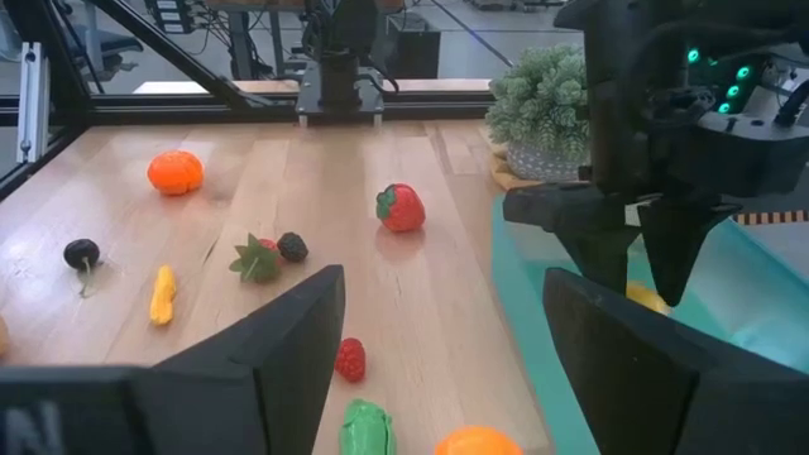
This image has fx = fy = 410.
Moving straight at a fixed speed, which of the strawberry near 400,207 or the green pod would take the camera fewer seconds to touch?
A: the green pod
B: the strawberry
-> A
Would the strawberry near 400,207 need a longer hook than the green pod to pull it in to the camera?
A: no
B: yes
-> B
